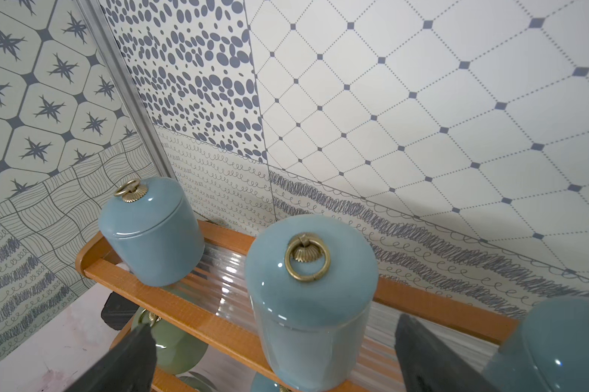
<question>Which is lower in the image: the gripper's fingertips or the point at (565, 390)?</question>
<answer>The point at (565, 390).</answer>
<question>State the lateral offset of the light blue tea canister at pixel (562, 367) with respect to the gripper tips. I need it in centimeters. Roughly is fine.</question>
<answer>Right by 12 cm.</answer>
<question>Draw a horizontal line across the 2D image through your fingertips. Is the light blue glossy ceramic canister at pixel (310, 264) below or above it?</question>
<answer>Above.</answer>
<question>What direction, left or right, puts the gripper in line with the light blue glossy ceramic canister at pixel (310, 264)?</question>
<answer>Right.</answer>
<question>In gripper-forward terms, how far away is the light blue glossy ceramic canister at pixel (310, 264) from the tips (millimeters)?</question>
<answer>44 mm.</answer>
